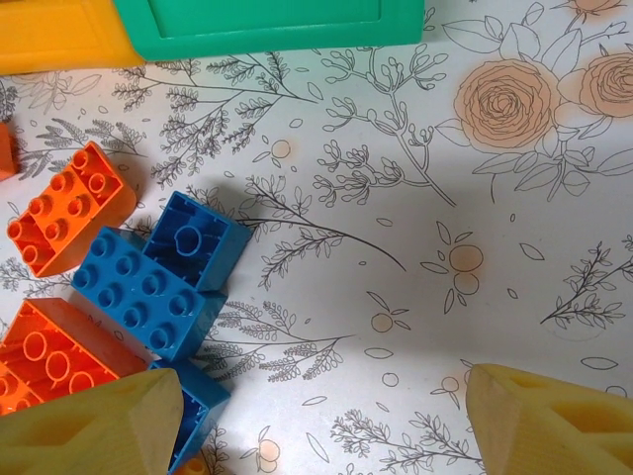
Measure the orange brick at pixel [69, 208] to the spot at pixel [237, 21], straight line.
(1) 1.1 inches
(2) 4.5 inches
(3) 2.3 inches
(2) 4.5 inches
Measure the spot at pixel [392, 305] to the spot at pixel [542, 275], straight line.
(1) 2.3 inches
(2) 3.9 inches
(1) 2.3 inches
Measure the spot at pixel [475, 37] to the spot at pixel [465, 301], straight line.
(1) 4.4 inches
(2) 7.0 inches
(1) 4.4 inches
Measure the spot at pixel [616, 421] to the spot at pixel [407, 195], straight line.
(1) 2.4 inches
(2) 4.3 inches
(2) 4.3 inches
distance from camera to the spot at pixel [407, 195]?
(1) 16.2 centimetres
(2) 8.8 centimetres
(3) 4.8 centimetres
(1) 16.2 centimetres
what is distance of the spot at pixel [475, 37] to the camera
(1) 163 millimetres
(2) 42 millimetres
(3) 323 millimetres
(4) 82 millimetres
(1) 163 millimetres
